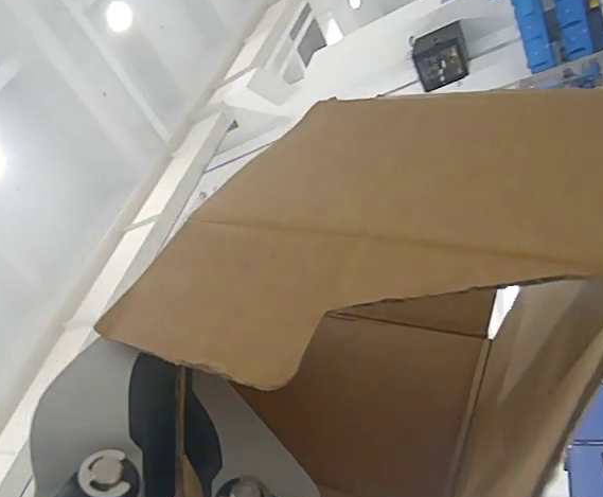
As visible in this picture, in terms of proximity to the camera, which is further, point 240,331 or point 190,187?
point 190,187

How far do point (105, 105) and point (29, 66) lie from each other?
3.591ft

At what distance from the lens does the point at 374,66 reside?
7.70 m

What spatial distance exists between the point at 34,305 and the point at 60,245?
88.9 cm

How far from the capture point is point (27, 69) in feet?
20.73

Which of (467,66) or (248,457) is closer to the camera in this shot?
(248,457)

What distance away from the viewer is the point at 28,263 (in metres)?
6.00

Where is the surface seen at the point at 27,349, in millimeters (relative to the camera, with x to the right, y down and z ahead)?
(-3422, 1181, 5805)

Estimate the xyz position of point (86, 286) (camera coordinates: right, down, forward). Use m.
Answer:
(-2.614, 0.402, 5.983)

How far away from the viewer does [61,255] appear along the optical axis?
6.37 meters

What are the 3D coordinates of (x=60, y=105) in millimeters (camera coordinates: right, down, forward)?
(-3104, -1927, 6621)

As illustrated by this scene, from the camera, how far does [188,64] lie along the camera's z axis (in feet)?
27.17

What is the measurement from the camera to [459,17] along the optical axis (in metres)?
7.38

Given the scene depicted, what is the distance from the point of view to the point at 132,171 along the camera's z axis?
729.3 cm

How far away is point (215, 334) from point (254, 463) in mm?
26

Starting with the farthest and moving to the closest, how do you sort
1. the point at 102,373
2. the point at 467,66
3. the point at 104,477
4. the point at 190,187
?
the point at 467,66
the point at 190,187
the point at 102,373
the point at 104,477

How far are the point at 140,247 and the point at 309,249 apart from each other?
6.11 meters

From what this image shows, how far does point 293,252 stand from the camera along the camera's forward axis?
10.8cm

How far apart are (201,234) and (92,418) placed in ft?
0.16

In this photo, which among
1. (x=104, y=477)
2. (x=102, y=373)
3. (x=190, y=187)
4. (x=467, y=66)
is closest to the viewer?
(x=104, y=477)

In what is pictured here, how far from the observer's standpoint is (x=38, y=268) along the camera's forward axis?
6102 millimetres

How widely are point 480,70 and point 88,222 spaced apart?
5.41 m
